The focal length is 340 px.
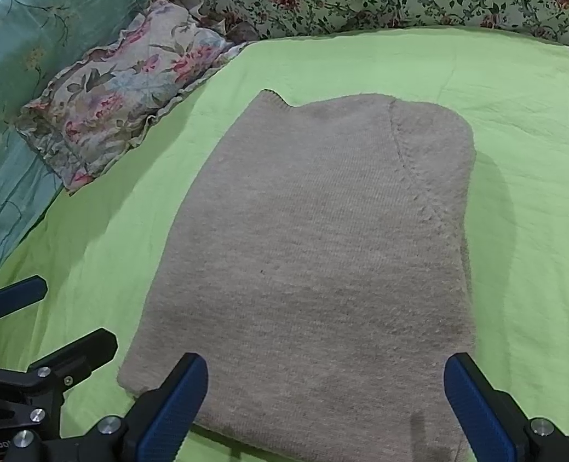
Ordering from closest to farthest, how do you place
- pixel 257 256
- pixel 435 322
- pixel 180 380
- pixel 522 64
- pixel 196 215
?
pixel 180 380 → pixel 435 322 → pixel 257 256 → pixel 196 215 → pixel 522 64

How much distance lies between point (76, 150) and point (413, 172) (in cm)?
59.1

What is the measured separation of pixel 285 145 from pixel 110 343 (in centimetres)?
20.3

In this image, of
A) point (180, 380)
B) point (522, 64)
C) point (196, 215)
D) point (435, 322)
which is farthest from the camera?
point (522, 64)

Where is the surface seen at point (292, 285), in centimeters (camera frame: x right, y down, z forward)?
(0.4, 3.0, 18.6)

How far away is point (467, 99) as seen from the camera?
0.981ft

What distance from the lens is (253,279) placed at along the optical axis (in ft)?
0.650

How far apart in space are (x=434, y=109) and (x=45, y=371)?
31.7 cm

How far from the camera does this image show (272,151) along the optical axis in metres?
0.276

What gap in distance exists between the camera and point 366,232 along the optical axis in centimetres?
18.9

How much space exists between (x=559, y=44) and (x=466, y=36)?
0.137 meters

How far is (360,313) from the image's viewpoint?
0.549ft

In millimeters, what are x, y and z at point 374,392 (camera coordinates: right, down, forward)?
(43, 79, 147)

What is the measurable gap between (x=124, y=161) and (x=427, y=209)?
1.707 ft

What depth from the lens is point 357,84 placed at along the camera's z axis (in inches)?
14.85

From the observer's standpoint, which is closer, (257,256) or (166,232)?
(257,256)

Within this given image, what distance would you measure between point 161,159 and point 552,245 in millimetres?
484

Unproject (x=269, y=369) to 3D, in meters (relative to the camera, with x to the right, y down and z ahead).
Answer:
(-0.009, 0.074, 0.171)

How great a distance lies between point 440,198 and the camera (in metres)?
0.185

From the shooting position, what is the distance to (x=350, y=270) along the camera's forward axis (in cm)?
17.9

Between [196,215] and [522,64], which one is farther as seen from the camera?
[522,64]

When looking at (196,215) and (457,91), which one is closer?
(196,215)

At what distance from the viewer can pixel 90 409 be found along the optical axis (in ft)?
0.791
